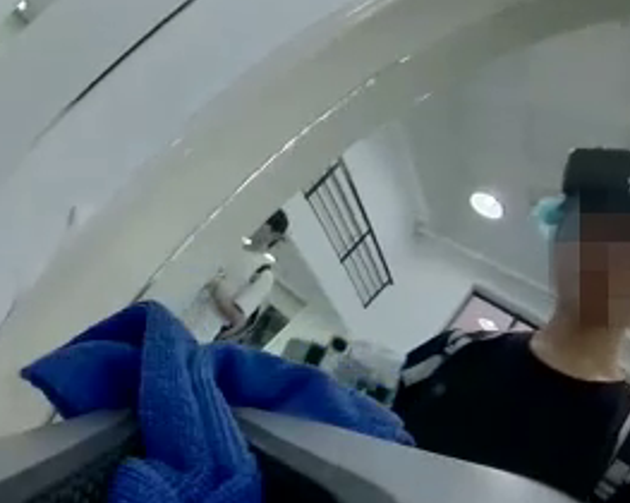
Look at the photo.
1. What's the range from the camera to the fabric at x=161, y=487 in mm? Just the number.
68
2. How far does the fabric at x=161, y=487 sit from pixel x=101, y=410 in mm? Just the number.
33
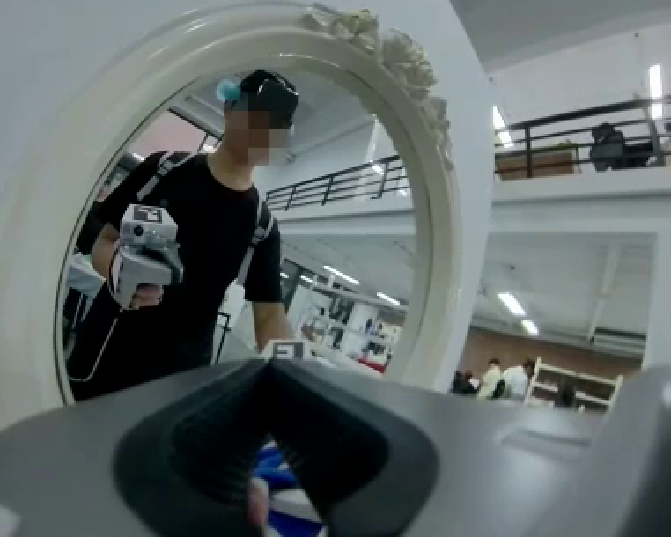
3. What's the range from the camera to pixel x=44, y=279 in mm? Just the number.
109
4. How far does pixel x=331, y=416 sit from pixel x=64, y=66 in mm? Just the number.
257
